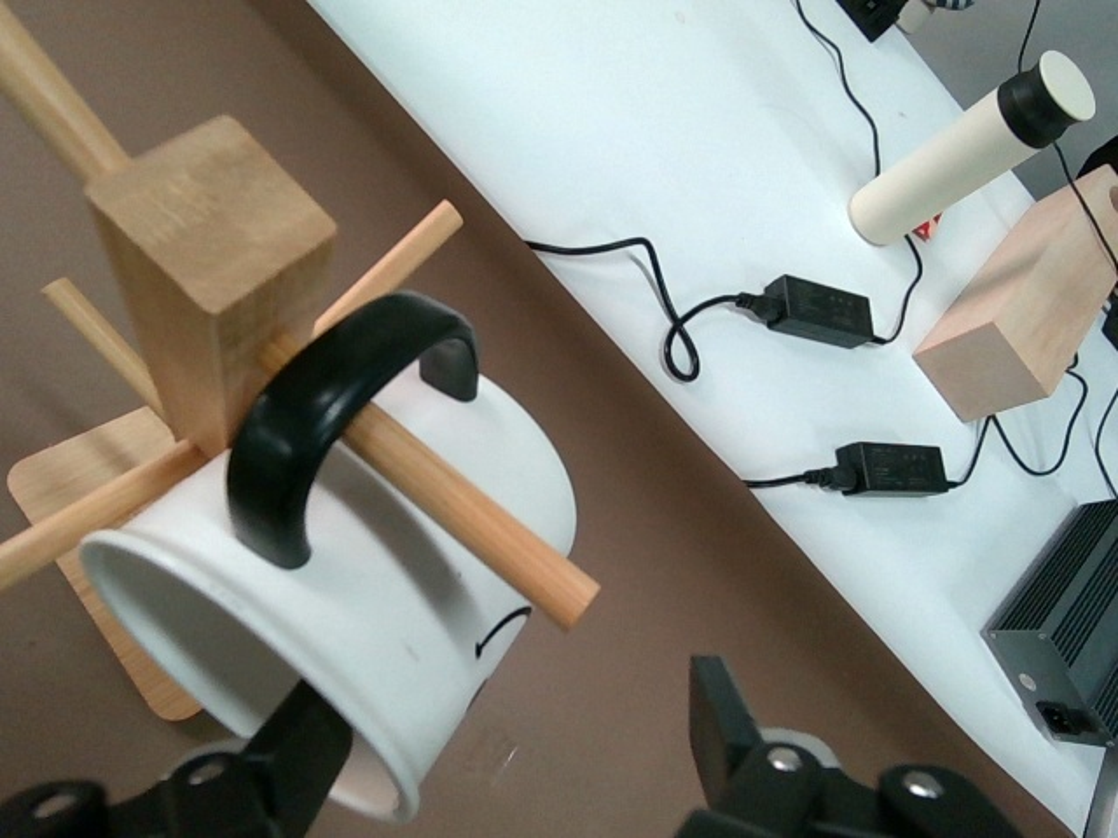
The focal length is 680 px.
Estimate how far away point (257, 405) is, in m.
0.112
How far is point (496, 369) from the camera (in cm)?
48.9
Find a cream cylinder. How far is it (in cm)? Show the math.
Location: (972, 147)
Edges: (950, 125), (989, 181)
Size in pixels = √((989 − 950)² + (181 − 125)²) = 68 px
True size ≈ 6.3 cm
Distance from the camera = focal length × true size ÷ size in pixels = 680 × 6.3 ÷ 68 = 63.0 cm
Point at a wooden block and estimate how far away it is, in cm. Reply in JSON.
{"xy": [1022, 308], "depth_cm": 65.2}
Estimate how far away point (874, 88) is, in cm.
80.2
